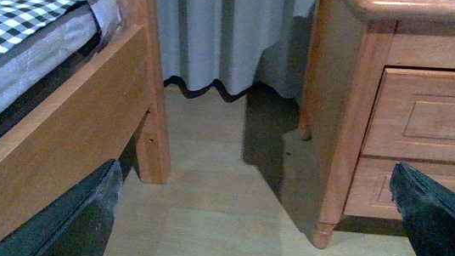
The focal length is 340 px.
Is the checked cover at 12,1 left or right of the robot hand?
Left
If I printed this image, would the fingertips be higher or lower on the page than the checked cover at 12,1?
Lower
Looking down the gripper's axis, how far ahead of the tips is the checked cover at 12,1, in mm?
288 millimeters
